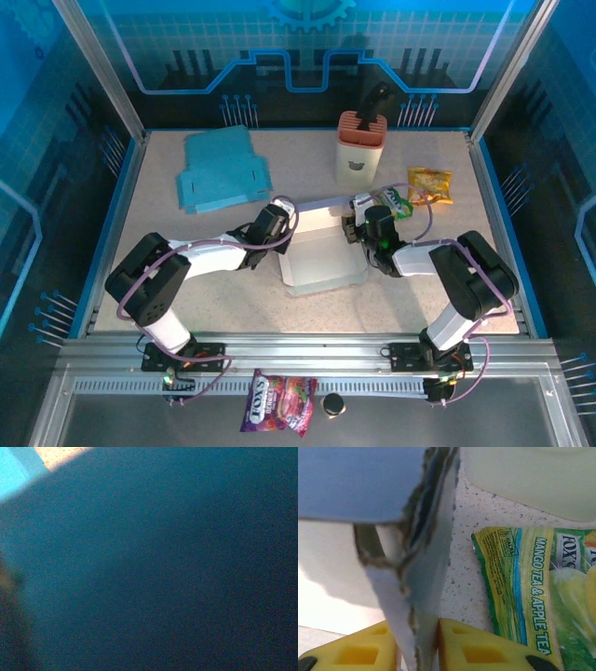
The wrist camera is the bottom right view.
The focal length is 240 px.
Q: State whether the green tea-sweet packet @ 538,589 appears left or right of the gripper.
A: right
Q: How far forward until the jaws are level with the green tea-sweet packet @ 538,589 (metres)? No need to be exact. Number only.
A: 0.04
